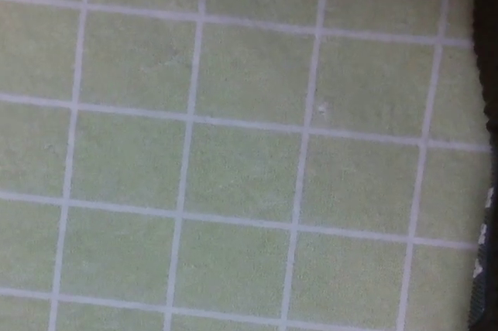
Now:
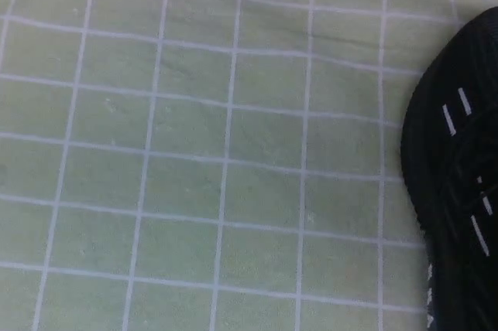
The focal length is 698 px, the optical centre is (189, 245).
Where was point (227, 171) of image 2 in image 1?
[202, 35]
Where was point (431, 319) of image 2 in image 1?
[479, 268]
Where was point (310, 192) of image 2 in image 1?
[326, 66]
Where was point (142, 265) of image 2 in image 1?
[80, 183]
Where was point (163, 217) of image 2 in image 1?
[108, 111]
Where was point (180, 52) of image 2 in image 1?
out of view
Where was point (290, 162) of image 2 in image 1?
[300, 14]
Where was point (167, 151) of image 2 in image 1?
[115, 2]
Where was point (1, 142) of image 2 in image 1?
out of view
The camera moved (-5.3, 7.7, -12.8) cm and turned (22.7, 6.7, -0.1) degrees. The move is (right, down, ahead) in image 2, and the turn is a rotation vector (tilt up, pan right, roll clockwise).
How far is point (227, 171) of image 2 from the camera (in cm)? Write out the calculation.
Same point in image 1: (202, 35)
Lens distortion: small
With the camera's turn undone = (202, 35) rotated by (-22.7, -6.7, 0.1) degrees = (120, 318)
Parallax in y = 318 - 171 = 147 px
Pixels from centre = 318 - 245 = 73 px
Depth = (focal length * move down - pixels from centre * move ahead) / parallax = (698 * 7.7 - 73 * (-12.8)) / 147 = (5374.6 - (-934.4)) / 147 = 6309 / 147 = 42.9 cm
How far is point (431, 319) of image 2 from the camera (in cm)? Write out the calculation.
Same point in image 1: (479, 268)
Lens distortion: small
With the camera's turn undone = (479, 268) rotated by (-22.7, -6.7, 0.1) degrees = (409, 558)
Parallax in y = 558 - 319 = 239 px
Pixels from centre = 558 - 245 = 313 px
Depth = (focal length * move down - pixels from centre * move ahead) / parallax = (698 * 7.7 - 313 * (-12.8)) / 239 = (5374.6 - (-4006.4)) / 239 = 9381 / 239 = 39.3 cm
